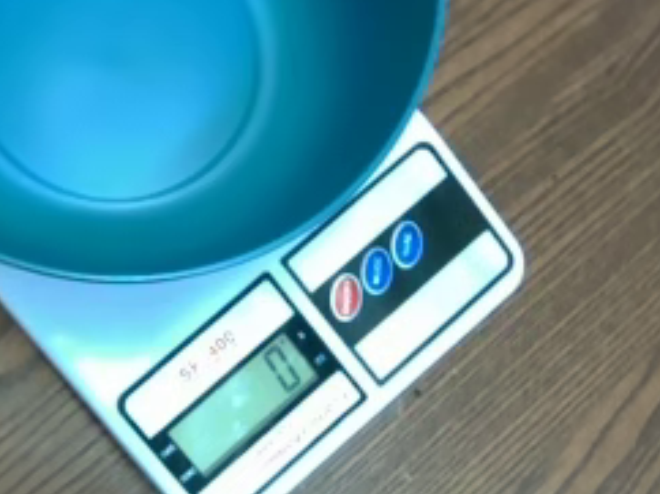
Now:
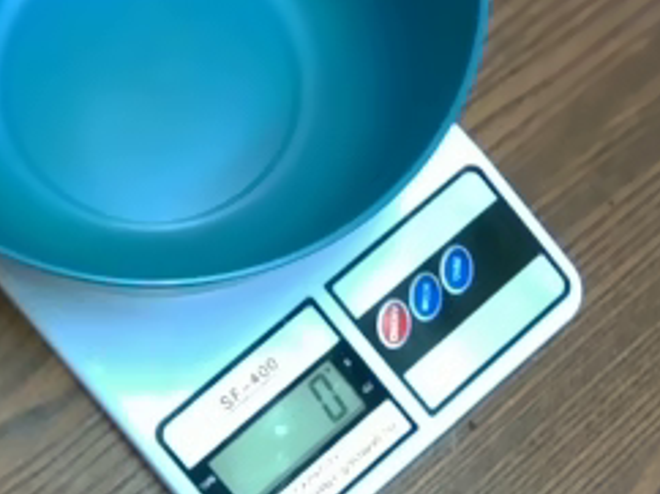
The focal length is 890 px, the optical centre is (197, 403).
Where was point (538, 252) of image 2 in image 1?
[484, 228]
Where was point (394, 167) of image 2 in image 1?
[351, 162]
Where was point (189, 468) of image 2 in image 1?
[150, 437]
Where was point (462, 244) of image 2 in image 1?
[412, 220]
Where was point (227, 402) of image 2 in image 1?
[186, 374]
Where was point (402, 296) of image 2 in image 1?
[354, 270]
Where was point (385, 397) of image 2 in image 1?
[337, 367]
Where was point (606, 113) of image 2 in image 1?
[554, 87]
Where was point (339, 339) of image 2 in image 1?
[294, 313]
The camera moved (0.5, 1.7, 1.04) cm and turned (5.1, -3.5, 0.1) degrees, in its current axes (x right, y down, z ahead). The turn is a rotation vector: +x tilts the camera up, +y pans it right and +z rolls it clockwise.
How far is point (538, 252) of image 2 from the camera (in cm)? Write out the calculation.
Match in image 1: (484, 228)
Lens distortion: small
With the camera's turn undone = (484, 228) rotated by (-5.1, 3.5, -0.1) degrees = (541, 306)
Parallax in y = 306 - 252 = 54 px
Pixels from centre = 306 - 403 = -97 px
Depth = (focal length · move down - pixels from centre · move ahead) / parallax = (890 · 1.7 - (-97) · 1.04) / 54 = (1513 - (-100.88)) / 54 = 1613.88 / 54 = 29.9 cm
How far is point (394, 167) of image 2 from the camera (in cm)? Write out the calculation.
Match in image 1: (351, 162)
Lens distortion: small
With the camera's turn undone = (351, 162) rotated by (-5.1, 3.5, -0.1) degrees = (404, 243)
Parallax in y = 243 - 167 = 76 px
Pixels from centre = 243 - 403 = -160 px
Depth = (focal length · move down - pixels from centre · move ahead) / parallax = (890 · 1.7 - (-160) · 1.04) / 76 = (1513 - (-166.4)) / 76 = 1679.4 / 76 = 22.1 cm
